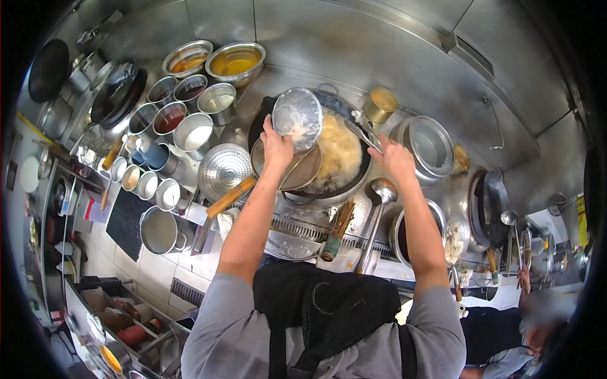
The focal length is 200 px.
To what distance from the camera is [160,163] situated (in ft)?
2.04

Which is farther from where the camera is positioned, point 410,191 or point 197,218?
point 197,218

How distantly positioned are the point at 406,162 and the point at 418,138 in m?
0.60

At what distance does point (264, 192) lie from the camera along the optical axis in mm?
395

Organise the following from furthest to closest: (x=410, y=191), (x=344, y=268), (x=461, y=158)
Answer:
1. (x=461, y=158)
2. (x=344, y=268)
3. (x=410, y=191)

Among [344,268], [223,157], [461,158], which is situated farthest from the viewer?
[461,158]

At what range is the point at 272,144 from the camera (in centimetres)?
42.7

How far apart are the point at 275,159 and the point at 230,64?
2.367 feet

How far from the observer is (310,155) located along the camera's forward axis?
0.64 metres

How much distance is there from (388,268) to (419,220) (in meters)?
0.45

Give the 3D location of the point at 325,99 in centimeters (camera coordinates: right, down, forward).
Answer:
(9.1, -35.9, 72.5)

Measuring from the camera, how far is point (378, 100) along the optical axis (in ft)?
2.77

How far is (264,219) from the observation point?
0.39 meters

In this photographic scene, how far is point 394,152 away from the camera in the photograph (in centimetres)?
41.7

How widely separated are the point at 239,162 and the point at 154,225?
0.59 metres

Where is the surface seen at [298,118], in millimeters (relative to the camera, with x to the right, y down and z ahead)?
(-15, -215, 572)

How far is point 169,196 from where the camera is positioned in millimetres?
644

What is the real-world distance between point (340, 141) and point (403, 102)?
0.56 metres

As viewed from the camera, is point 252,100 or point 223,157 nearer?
point 223,157

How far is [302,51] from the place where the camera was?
2.690 feet

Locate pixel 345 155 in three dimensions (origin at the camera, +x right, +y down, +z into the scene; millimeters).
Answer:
(159, -122, 705)

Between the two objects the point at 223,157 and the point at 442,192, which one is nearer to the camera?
the point at 223,157

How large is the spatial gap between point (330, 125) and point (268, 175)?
1.367ft
